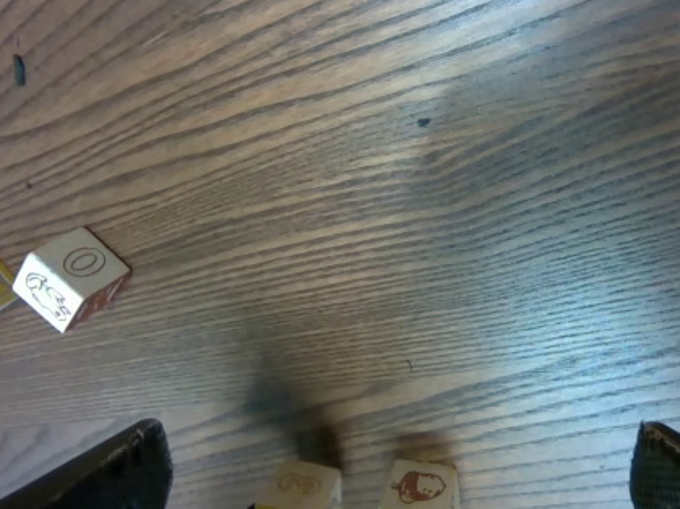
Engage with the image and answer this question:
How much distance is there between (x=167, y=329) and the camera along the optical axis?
0.28 metres

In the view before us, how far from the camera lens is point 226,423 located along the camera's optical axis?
29.2 centimetres

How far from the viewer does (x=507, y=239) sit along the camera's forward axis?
18.3 centimetres

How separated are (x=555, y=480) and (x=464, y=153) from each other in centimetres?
15.1

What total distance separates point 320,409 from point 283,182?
0.12 m

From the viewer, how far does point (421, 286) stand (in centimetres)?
20.5

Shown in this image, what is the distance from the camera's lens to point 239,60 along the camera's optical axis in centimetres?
19.5

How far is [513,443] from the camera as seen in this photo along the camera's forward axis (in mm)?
221

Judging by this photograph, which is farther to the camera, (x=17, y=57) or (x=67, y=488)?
(x=17, y=57)

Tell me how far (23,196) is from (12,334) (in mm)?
103

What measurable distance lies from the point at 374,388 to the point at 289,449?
7.3 cm

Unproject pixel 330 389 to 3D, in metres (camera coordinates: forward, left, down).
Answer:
(0.250, 0.004, 0.064)

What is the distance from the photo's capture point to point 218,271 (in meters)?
0.24

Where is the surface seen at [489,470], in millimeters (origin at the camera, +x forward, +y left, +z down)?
(233, -68, 99)

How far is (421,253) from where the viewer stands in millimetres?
199

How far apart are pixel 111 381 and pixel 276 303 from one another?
5.40 inches

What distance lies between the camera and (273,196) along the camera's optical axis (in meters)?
0.21

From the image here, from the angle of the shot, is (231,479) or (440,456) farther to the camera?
(231,479)

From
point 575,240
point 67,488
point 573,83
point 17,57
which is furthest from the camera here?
point 17,57

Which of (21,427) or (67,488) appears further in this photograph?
(21,427)

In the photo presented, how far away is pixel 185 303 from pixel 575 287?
0.18m

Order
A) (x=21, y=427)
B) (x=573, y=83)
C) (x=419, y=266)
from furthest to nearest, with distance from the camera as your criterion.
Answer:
(x=21, y=427) > (x=419, y=266) > (x=573, y=83)

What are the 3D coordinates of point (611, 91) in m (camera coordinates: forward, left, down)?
(0.150, -0.081, -0.049)
